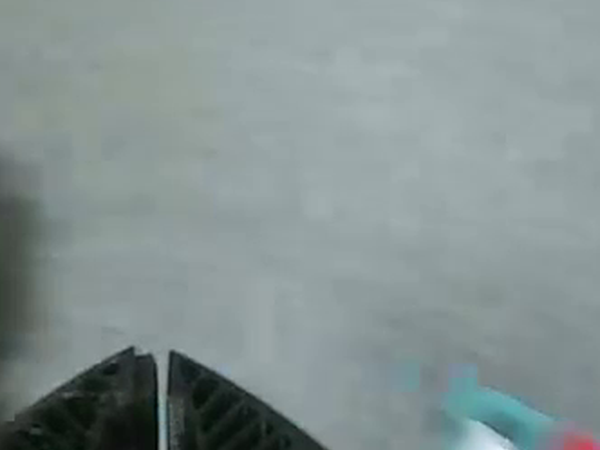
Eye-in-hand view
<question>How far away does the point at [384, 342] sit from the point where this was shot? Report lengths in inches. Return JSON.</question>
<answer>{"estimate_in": 10.9}</answer>
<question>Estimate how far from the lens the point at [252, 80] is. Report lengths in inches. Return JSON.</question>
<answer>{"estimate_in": 11.0}</answer>
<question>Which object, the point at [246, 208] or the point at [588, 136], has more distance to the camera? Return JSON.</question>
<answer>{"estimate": "point at [588, 136]"}</answer>
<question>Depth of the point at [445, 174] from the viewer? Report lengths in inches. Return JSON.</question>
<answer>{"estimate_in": 11.5}</answer>
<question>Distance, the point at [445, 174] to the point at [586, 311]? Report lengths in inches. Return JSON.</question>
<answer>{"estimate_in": 2.7}</answer>
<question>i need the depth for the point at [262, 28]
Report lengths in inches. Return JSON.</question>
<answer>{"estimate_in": 11.2}</answer>
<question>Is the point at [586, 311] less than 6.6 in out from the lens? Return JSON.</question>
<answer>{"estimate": false}</answer>
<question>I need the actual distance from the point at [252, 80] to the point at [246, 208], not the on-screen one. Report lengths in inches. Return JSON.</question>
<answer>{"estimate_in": 1.7}</answer>
